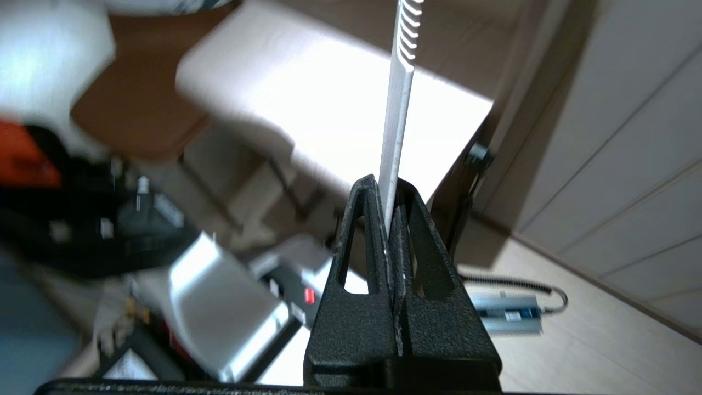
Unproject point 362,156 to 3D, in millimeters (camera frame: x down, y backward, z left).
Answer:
(-55, -462, -10)

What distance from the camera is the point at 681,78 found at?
458 mm

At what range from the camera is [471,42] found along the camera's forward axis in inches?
20.11

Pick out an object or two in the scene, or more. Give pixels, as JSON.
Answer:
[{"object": "white comb", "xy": [400, 103]}]

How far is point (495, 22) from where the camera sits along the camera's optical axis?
19.49 inches

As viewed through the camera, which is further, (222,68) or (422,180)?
(222,68)

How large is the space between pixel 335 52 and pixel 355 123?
0.152 m

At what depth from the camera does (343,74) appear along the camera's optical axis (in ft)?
1.767

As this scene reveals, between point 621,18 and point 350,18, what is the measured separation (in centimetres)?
38.4

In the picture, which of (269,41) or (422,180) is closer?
(422,180)

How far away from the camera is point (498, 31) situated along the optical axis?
19.61 inches

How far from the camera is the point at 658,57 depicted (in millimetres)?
454

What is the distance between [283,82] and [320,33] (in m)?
0.112

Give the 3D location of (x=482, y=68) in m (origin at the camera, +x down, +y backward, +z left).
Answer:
(-0.181, -0.486, -0.177)

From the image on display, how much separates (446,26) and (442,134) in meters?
0.198

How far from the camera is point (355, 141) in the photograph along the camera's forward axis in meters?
0.476

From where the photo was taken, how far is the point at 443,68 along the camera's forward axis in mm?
501
